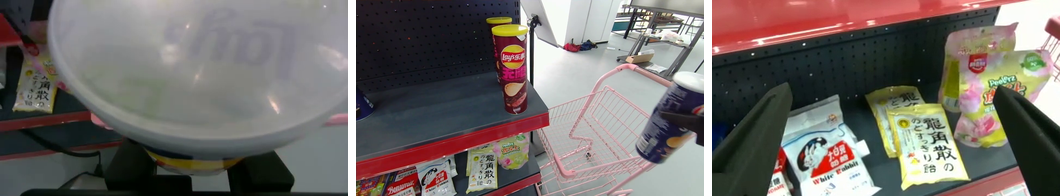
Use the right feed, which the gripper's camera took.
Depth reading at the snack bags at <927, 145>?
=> ~54.0 cm.
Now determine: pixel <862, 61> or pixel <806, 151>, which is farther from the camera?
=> Pixel <862, 61>.
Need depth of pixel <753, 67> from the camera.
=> ~51.3 cm.
